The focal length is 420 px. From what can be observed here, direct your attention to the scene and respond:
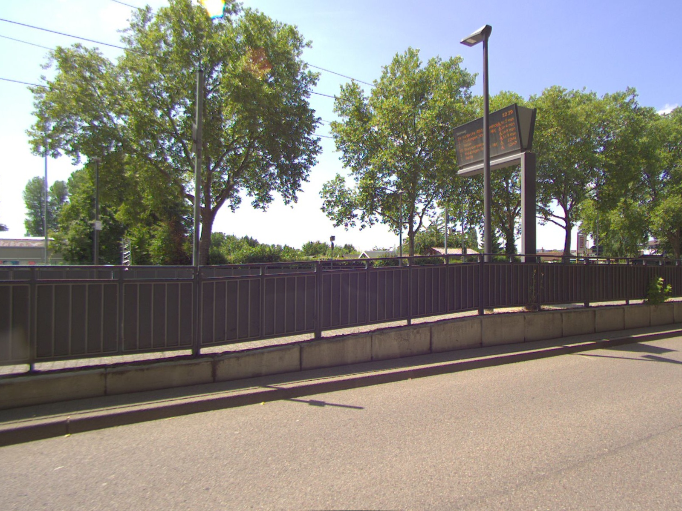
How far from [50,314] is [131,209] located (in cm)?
2541

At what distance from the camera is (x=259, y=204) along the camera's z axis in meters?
36.2

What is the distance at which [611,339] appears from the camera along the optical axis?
716 centimetres

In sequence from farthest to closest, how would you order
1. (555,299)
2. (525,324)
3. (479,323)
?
(555,299) > (525,324) > (479,323)

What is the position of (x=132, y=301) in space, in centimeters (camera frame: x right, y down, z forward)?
(-210, 45, 432)

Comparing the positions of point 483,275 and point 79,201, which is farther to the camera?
point 79,201

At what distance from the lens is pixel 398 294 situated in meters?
5.87

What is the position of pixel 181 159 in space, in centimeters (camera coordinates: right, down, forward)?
(-1061, -617, 2842)

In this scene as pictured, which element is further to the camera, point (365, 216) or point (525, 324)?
point (365, 216)

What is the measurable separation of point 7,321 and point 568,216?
179 feet

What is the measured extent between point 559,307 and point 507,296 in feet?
3.92

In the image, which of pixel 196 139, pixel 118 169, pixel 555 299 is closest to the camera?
pixel 196 139

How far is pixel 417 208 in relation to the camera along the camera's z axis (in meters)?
37.7

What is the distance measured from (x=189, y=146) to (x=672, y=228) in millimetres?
72199

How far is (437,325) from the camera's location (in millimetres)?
6018

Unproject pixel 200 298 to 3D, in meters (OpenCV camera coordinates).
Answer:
(-1.53, 0.45, 4.62)

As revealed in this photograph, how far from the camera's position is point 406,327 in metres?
5.75

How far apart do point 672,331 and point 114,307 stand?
964cm

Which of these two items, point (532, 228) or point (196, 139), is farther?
point (532, 228)

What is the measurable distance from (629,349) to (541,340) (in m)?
1.34

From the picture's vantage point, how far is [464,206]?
4603 centimetres

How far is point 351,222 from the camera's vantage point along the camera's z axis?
34.9 metres

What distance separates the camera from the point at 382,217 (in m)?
36.4
